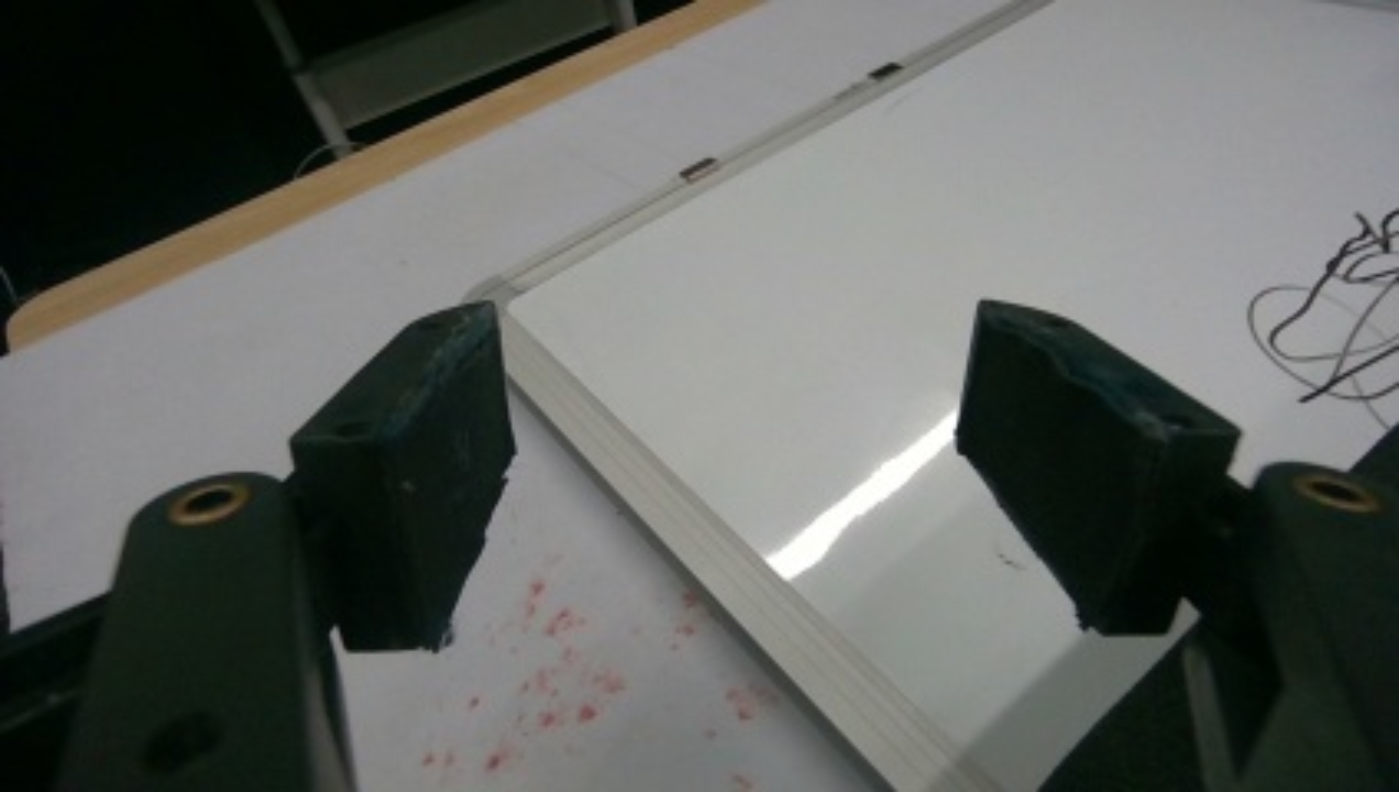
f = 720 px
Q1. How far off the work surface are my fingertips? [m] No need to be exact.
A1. 0.11 m.

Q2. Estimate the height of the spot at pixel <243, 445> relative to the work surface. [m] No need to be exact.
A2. 0.00 m.

